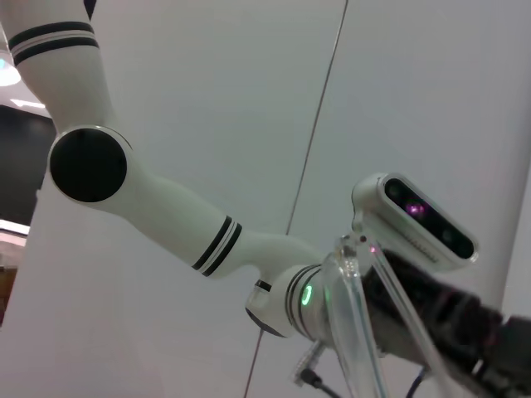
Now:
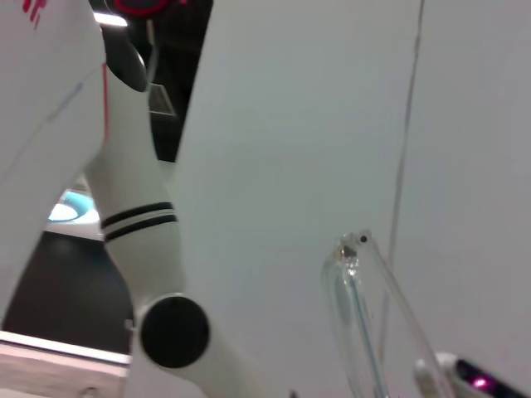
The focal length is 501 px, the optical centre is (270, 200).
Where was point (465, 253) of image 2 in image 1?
[388, 137]
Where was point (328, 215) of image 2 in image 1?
[261, 87]
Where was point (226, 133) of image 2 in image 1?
out of view
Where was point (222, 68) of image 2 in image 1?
out of view
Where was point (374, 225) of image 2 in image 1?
[306, 102]
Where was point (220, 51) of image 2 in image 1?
out of view
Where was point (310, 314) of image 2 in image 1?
[234, 185]
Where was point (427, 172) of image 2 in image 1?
[365, 52]
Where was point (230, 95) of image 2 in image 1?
out of view
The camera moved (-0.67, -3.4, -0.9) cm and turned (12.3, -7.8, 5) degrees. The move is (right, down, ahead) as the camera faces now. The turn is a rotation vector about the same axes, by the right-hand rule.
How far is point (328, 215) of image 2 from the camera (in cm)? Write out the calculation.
Match in image 1: (261, 87)
Lens distortion: small
With the camera's turn undone = (261, 87) rotated by (-12.3, 7.8, -5) degrees = (324, 194)
Disparity in y = 194 − 215 = -21 px
Pixels from centre = 194 − 200 = -6 px
Depth = (focal length × move down − pixels from centre × move ahead) ÷ disparity = (501 × (-3.4) − (-6) × (-0.9)) ÷ (-21) = (-1703.4 − 5.4) ÷ (-21) = -1708.8 ÷ (-21) = 81.4 cm
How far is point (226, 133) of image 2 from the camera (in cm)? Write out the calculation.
Match in image 1: out of view, so can't triangulate
Depth ≈ 85.4 cm
